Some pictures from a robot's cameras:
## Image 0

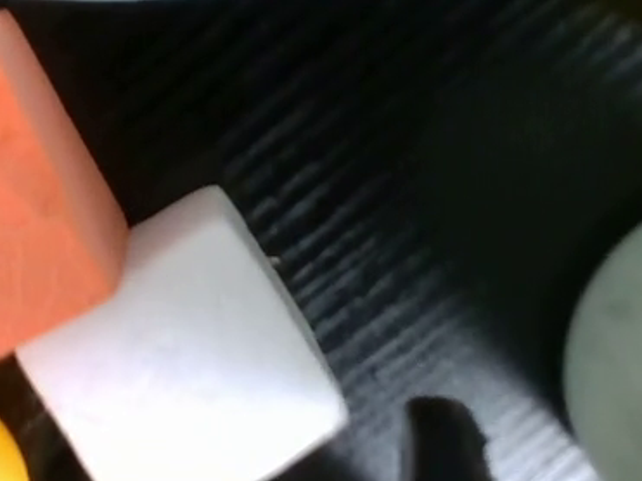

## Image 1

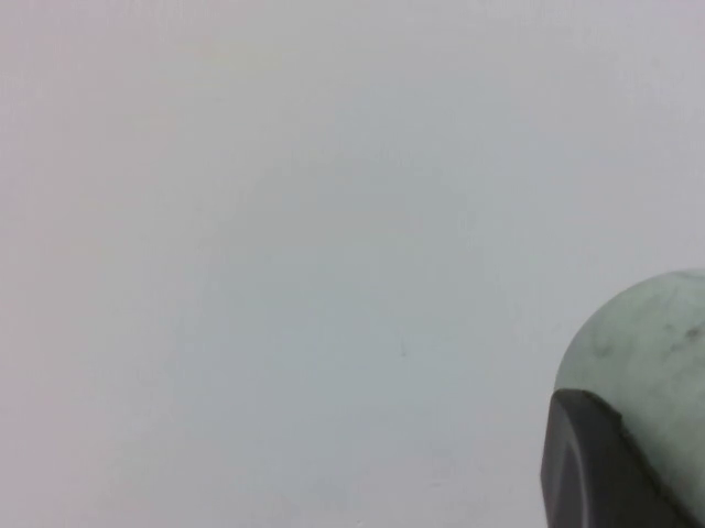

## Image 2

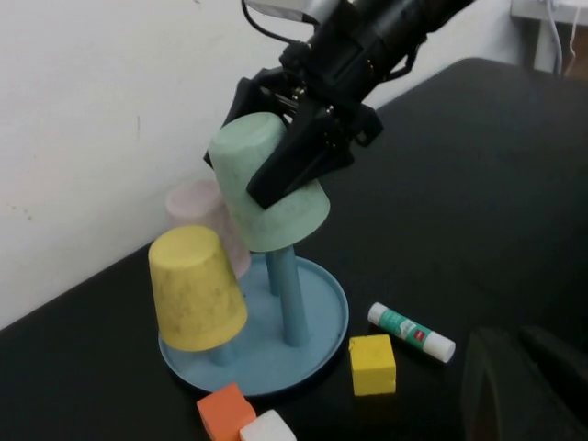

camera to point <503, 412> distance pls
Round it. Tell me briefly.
Somewhere near 8 centimetres.
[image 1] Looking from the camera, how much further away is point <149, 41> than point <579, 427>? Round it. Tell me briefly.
26 centimetres behind.
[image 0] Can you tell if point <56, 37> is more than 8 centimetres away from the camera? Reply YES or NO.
YES.
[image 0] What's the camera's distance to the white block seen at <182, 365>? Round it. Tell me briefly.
Roughly 14 centimetres.
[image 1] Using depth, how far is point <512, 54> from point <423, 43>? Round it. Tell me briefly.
Around 5 centimetres.
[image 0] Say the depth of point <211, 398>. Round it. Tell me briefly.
14 centimetres, roughly.
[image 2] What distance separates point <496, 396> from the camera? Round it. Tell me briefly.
9 centimetres.
